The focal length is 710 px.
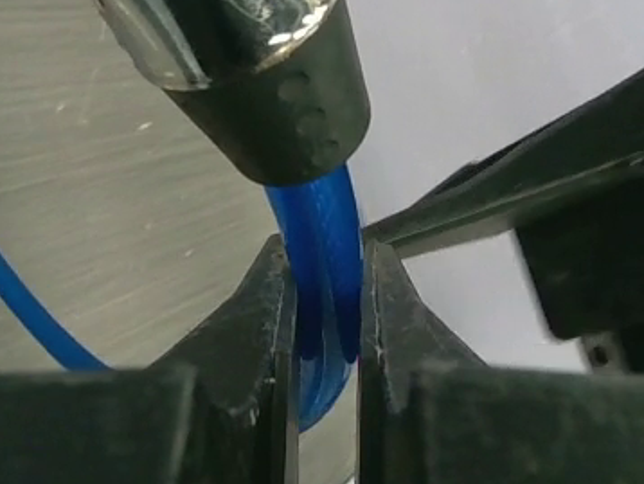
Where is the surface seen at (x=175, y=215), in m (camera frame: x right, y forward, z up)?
(-0.104, 0.502, 0.020)

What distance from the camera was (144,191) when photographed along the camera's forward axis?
48.4 centimetres

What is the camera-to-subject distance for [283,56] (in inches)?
2.80

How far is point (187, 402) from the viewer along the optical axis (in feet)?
0.14

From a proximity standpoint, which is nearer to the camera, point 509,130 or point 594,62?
point 594,62

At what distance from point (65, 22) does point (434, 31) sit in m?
0.35

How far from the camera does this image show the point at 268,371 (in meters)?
0.09

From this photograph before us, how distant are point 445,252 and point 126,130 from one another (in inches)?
14.47

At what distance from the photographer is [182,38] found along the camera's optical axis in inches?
2.69

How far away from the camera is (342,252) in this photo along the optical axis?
0.10 metres

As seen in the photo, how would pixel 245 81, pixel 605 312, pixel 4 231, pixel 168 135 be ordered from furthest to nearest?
pixel 168 135 > pixel 4 231 > pixel 605 312 > pixel 245 81

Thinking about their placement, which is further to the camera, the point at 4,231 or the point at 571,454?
the point at 4,231

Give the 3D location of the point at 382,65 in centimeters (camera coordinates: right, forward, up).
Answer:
(6.1, 70.5, 18.0)

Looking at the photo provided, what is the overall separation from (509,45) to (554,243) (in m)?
0.47

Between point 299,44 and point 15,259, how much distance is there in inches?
14.69

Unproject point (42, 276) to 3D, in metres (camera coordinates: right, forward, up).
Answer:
(-0.162, 0.413, -0.019)

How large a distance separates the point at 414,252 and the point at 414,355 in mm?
100

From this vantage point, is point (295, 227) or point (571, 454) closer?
point (571, 454)

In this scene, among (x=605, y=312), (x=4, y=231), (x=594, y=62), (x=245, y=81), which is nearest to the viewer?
(x=245, y=81)

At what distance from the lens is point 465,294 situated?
72.9 cm

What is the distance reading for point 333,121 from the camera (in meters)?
0.08

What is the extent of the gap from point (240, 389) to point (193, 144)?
47.4cm

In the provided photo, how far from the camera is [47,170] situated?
1.408 ft
